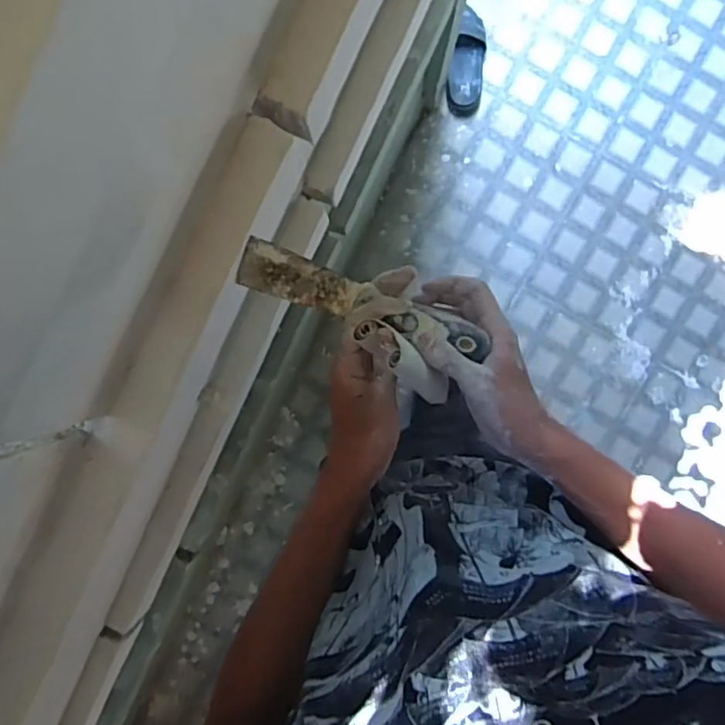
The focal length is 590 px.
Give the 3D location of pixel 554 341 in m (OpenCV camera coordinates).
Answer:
(0.494, -0.055, 1.530)

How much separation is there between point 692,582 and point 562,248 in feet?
3.93

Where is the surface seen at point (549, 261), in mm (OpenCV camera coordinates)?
(480, -259, 1527)

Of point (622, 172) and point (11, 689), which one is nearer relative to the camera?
point (11, 689)

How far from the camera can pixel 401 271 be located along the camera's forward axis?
44.5cm

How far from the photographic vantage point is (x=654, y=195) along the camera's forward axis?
1513mm

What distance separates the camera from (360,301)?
17.33 inches

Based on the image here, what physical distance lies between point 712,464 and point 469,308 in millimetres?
1334

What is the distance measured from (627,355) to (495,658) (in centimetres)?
138.0

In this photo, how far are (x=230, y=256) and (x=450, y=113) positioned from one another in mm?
1234

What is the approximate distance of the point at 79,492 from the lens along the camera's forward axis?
471mm

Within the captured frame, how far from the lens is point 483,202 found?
1527 millimetres

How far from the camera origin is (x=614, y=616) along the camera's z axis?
303 mm

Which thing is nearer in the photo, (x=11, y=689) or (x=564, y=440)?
(x=564, y=440)

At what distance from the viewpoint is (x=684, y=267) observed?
150.8 centimetres

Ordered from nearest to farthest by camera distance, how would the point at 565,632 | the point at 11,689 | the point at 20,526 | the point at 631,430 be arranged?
the point at 565,632 < the point at 20,526 < the point at 11,689 < the point at 631,430

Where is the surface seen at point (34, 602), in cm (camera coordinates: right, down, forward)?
(-26.1, 19.1, 47.4)

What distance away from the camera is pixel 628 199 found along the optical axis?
1.51 metres

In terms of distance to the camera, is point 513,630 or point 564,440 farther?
point 564,440

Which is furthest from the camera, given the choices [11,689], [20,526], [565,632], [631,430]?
[631,430]

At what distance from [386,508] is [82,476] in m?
0.24

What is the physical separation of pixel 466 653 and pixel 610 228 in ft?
4.70

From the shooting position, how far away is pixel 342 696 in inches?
13.06
